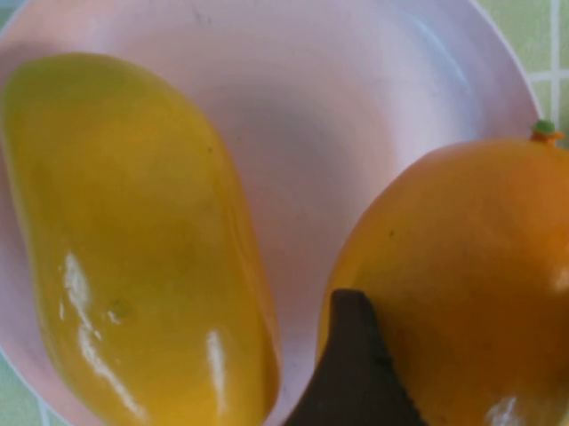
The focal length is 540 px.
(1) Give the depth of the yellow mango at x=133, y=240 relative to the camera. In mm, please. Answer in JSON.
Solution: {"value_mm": 135}
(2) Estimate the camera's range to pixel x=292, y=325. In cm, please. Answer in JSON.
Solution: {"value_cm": 19.8}
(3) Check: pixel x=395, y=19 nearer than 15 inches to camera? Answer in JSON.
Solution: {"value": true}
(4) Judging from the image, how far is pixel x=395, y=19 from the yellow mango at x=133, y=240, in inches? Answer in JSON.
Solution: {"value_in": 4.3}
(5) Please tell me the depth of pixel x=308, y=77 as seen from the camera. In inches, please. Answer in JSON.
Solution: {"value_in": 7.1}
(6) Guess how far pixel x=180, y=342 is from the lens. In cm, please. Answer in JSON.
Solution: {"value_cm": 14.0}
